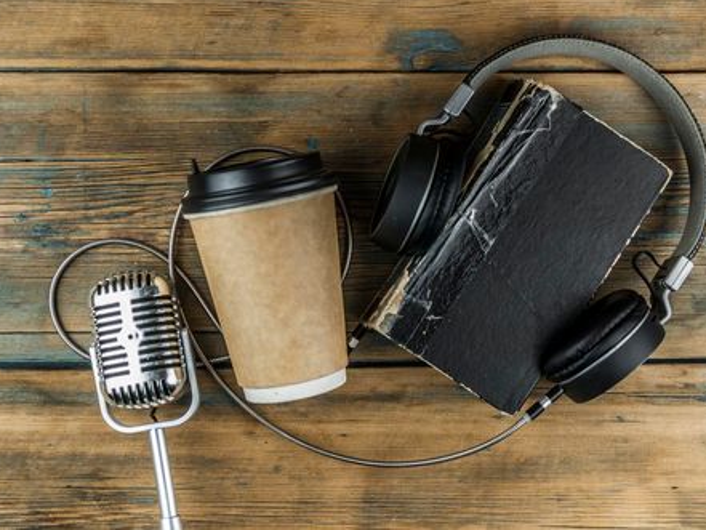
Quick check: how far is the gray headband seen at column 652, row 90 from the black plastic lid seen at column 255, row 183? Use cm.
27.7 centimetres.

Quick check: how far is the kraft paper cup seen at column 274, row 274 from the black book cover seen at column 521, row 245? Use cm.
15.6 centimetres.

What width must the gripper clear to close on the black book cover? Use cm.
10.0 centimetres.

What's the grasp width for the kraft paper cup seen at column 274, row 274? Use cm.
7.9 centimetres.

the kraft paper cup seen at column 274, row 274 vs the black book cover, which is bigger irl
The black book cover.

Tell me how long the black plastic lid is, end to end. Use cm.
8.6 centimetres.

